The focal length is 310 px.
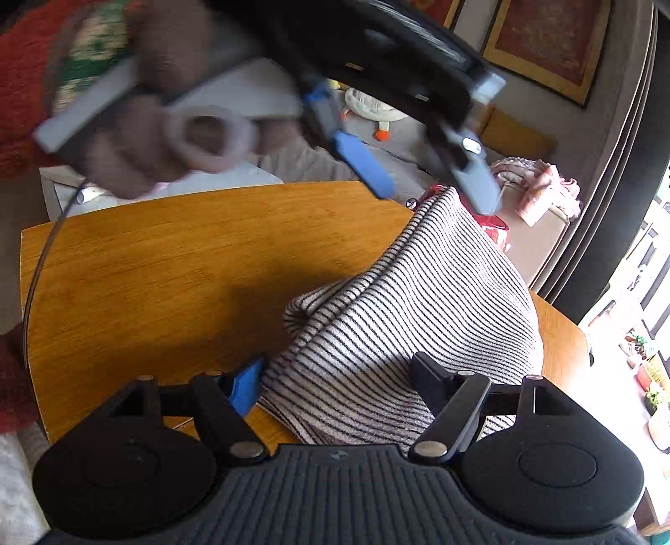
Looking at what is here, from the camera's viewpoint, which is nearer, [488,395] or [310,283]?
[488,395]

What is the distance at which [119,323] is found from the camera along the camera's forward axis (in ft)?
0.578

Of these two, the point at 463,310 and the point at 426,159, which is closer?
the point at 463,310

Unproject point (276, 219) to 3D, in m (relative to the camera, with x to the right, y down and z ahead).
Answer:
(-0.076, -0.080, 0.373)

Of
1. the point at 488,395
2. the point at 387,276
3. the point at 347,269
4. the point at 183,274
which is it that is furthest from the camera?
the point at 347,269

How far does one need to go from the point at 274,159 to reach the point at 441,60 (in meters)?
1.420

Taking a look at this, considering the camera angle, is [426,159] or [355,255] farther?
[426,159]

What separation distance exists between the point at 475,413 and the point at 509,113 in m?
1.908

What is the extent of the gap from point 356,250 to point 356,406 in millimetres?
266

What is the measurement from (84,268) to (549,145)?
1.902 meters

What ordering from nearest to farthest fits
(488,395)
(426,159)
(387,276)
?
(488,395) → (387,276) → (426,159)

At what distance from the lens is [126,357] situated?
15.9 centimetres

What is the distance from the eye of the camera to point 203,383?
8.3cm

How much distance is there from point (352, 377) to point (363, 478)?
0.073 metres

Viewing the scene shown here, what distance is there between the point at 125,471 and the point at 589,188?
1269mm

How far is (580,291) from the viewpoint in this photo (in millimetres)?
1140

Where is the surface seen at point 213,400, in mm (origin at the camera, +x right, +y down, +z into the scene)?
(-33, 31, 74)

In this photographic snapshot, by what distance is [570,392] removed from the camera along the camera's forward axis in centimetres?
26.8

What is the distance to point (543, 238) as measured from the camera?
80.0 cm

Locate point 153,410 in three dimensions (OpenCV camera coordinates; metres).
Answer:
(-0.047, 0.032, 0.065)

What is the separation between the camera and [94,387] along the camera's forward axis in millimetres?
132

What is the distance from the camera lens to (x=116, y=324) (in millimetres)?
175

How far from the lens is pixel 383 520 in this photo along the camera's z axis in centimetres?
4.0
